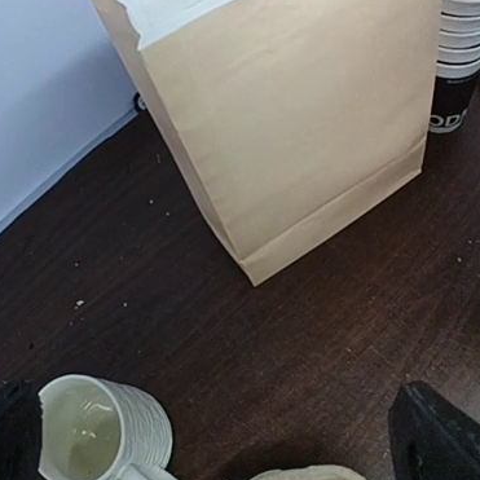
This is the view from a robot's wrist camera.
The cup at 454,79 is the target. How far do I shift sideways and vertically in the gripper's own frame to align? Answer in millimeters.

223 millimeters right and 31 millimeters up

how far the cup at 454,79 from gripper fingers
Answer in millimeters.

380 millimeters

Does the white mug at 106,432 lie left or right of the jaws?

Left

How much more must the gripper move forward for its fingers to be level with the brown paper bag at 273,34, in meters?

0.165 meters

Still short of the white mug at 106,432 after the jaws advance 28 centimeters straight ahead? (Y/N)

N

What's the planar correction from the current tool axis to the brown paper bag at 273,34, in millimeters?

29 millimeters right and 70 millimeters up

